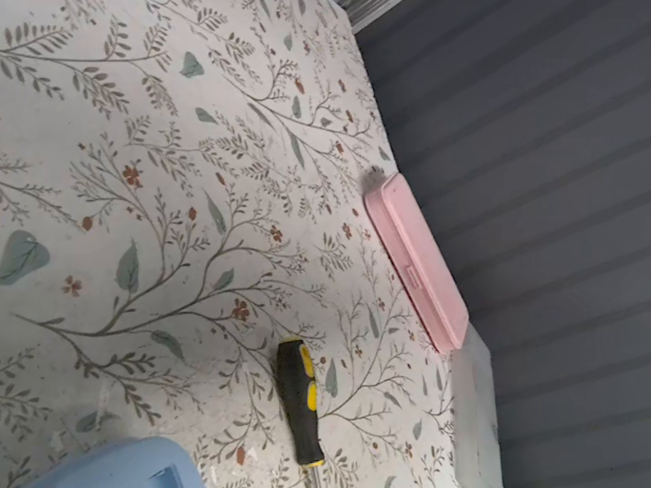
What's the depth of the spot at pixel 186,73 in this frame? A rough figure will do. That's 42 cm.
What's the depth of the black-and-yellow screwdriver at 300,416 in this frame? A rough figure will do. That's 36 cm.
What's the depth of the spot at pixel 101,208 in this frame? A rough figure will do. That's 30 cm.
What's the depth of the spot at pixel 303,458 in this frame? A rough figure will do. That's 35 cm.
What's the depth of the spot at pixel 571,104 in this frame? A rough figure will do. That's 69 cm.
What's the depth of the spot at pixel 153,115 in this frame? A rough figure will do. That's 37 cm.
